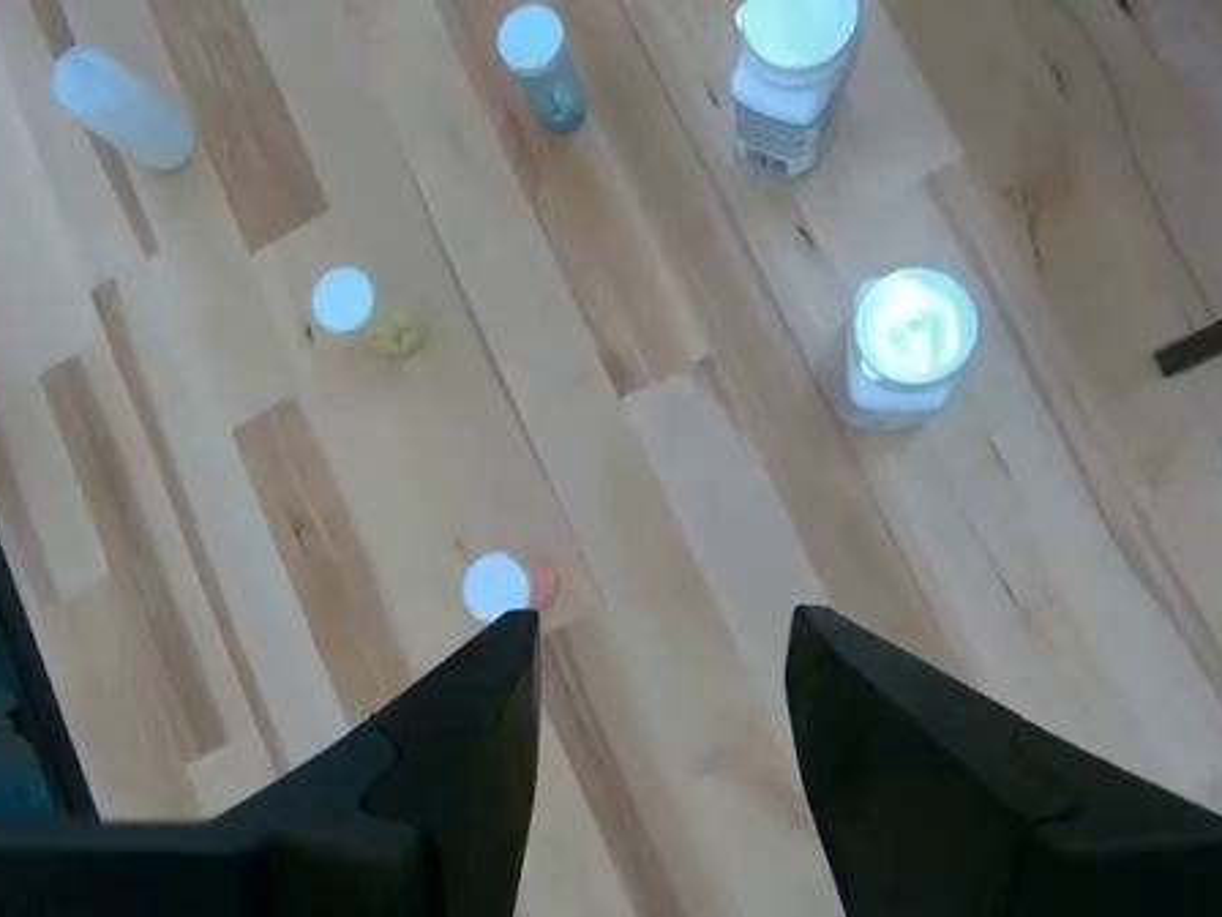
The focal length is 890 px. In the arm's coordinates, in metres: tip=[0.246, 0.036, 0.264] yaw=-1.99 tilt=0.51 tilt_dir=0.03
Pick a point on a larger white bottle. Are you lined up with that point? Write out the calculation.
Larger white bottle: pixel (786, 126)
Where the gripper would land: (765, 607)
Offset right in the picture ≈ 0.013 m
Offset up in the picture ≈ 0.181 m
Picture right, in the arm's axes = (cos(yaw), sin(yaw)) = (cos(-1.99), sin(-1.99)) = (-0.407, -0.913)
Picture up, in the arm's axes = (-sin(yaw), cos(yaw)) = (0.913, -0.407)
Move = offset right × picture right + offset up × picture up = 0.013 × (-0.407, -0.913) + 0.181 × (0.913, -0.407) = (0.160, -0.086) m
Target = tip + move = (0.246, 0.036) + (0.160, -0.086) = (0.406, -0.050) m
Length of the move = √(0.160² + (-0.086)²) = 0.182 m
Lined up (within 0.02 m)? 0.182 ≥ 0.02, so no
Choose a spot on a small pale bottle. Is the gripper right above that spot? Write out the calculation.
Small pale bottle: pixel (350, 315)
Where the gripper would land: (765, 607)
Offset right in the picture ≈ -0.159 m
Offset up in the picture ≈ 0.115 m
Picture right, in the arm's axes = (cos(yaw), sin(yaw)) = (cos(-1.99), sin(-1.99)) = (-0.407, -0.913)
Picture up, in the arm's axes = (-sin(yaw), cos(yaw)) = (0.913, -0.407)
Move = offset right × picture right + offset up × picture up = -0.159 × (-0.407, -0.913) + 0.115 × (0.913, -0.407) = (0.170, 0.098) m
Target = tip + move = (0.246, 0.036) + (0.170, 0.098) = (0.416, 0.134) m
Length of the move = √(0.170² + 0.098²) = 0.196 m
Lined up (within 0.02 m)? 0.196 ≥ 0.02, so no
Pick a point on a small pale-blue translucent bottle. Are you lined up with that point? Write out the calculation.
Small pale-blue translucent bottle: pixel (557, 72)
Where the gripper would land: (765, 607)
Offset right in the picture ≈ -0.076 m
Offset up in the picture ≈ 0.214 m
Picture right, in the arm's axes = (cos(yaw), sin(yaw)) = (cos(-1.99), sin(-1.99)) = (-0.407, -0.913)
Picture up, in the arm's axes = (-sin(yaw), cos(yaw)) = (0.913, -0.407)
Move = offset right × picture right + offset up × picture up = -0.076 × (-0.407, -0.913) + 0.214 × (0.913, -0.407) = (0.226, -0.018) m
Target = tip + move = (0.246, 0.036) + (0.226, -0.018) = (0.472, 0.018) m
Length of the move = √(0.226² + (-0.018)²) = 0.227 m
Lined up (within 0.02 m)? 0.227 ≥ 0.02, so no
